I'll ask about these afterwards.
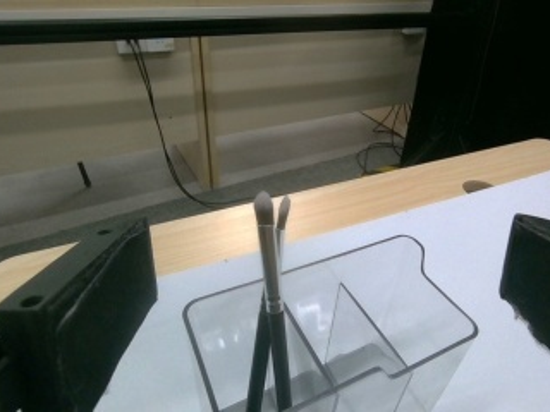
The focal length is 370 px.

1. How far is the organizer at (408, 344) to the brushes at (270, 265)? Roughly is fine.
The organizer at (408, 344) and the brushes at (270, 265) sit about 10 centimeters from each other.
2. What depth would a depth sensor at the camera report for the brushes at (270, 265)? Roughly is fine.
Looking through the camera, the brushes at (270, 265) are about 17 centimeters away.
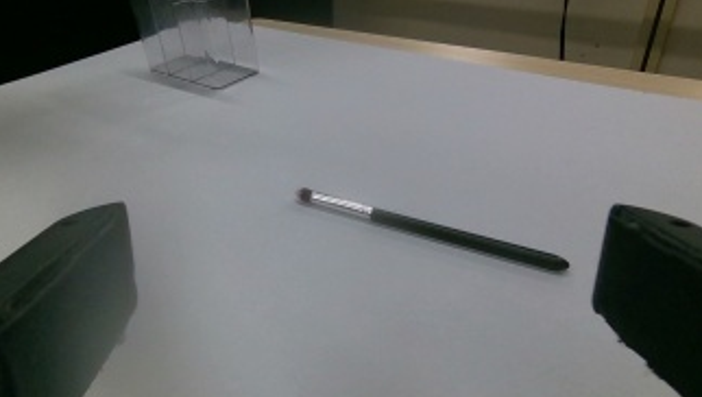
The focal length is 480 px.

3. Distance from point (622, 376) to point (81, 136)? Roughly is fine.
From point (81, 136) to point (622, 376) it is 41 centimeters.
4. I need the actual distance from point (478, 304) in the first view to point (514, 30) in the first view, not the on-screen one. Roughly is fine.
The segment joining point (478, 304) in the first view and point (514, 30) in the first view has a length of 124 centimeters.
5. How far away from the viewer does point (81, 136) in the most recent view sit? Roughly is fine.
The z-distance from the camera to point (81, 136) in the most recent view is 39 centimeters.
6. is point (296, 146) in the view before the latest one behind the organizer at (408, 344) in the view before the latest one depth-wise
Yes.
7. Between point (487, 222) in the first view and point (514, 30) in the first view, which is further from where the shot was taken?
Between point (487, 222) in the first view and point (514, 30) in the first view, the one that lies farther from the camera is point (514, 30) in the first view.
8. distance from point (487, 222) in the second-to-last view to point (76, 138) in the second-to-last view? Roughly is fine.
The real-world distance between point (487, 222) in the second-to-last view and point (76, 138) in the second-to-last view is approximately 127 centimeters.
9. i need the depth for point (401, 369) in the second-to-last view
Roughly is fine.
The camera depth at point (401, 369) in the second-to-last view is 16 centimeters.
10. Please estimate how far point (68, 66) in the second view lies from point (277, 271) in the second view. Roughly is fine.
The distance separating point (68, 66) in the second view and point (277, 271) in the second view is roughly 48 centimeters.
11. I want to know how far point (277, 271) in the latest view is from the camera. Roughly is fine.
Relative to the camera, point (277, 271) in the latest view sits at a depth of 25 centimeters.
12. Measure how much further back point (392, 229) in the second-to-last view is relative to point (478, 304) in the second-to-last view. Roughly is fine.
Relative to point (478, 304) in the second-to-last view, point (392, 229) in the second-to-last view is further back by 8 centimeters.
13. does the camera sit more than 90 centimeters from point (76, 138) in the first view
Yes.
